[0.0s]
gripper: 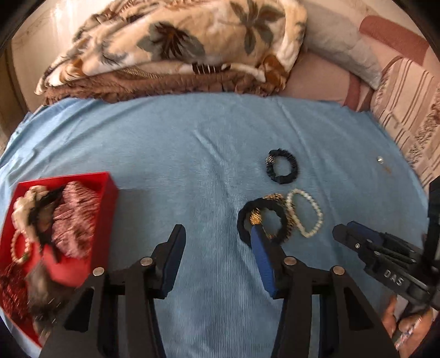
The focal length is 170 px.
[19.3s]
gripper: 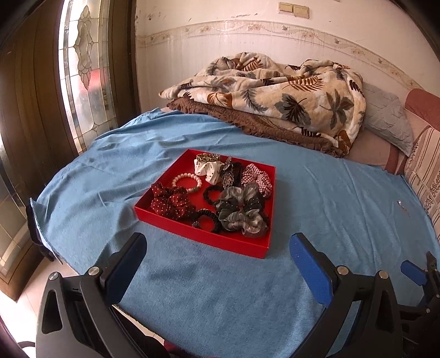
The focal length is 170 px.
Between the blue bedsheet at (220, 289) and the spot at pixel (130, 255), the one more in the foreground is the spot at pixel (130, 255).
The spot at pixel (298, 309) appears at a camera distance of 17 centimeters.
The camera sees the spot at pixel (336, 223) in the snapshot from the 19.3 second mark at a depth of 31 centimeters.
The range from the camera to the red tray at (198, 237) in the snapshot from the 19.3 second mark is 26 centimeters.
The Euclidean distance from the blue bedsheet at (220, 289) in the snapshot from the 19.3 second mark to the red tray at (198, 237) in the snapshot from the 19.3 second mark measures 9 centimeters.
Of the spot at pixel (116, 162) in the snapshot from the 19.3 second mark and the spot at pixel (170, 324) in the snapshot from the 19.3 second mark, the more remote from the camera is the spot at pixel (116, 162) in the snapshot from the 19.3 second mark.
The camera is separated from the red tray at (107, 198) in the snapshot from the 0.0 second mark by 16 centimeters.
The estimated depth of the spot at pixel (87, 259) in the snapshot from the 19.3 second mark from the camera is 21 centimeters.
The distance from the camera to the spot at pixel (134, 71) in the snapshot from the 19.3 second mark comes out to 89 centimeters.
